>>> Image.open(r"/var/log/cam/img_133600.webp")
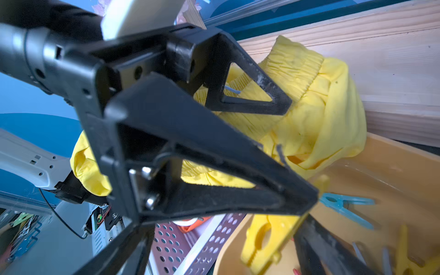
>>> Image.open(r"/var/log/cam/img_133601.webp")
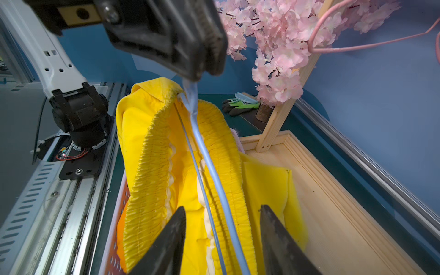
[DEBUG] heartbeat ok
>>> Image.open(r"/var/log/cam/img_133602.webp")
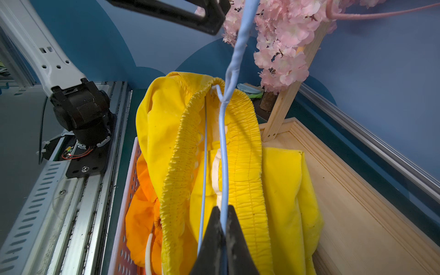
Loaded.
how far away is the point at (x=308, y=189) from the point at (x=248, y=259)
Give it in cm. 17.1 cm
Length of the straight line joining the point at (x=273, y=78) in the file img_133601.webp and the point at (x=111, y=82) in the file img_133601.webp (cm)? 65.9 cm
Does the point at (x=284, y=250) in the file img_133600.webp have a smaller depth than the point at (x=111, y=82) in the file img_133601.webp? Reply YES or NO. YES
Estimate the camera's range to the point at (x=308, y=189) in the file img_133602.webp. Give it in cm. 19.8 cm
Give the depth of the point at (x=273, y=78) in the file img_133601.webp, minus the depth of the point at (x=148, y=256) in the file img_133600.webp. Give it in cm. 22.9 cm
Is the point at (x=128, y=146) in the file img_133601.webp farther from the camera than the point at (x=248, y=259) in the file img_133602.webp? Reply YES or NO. YES
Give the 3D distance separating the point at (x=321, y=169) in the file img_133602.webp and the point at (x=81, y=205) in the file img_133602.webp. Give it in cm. 59.2 cm
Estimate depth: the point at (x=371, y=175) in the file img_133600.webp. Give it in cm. 19.8 cm
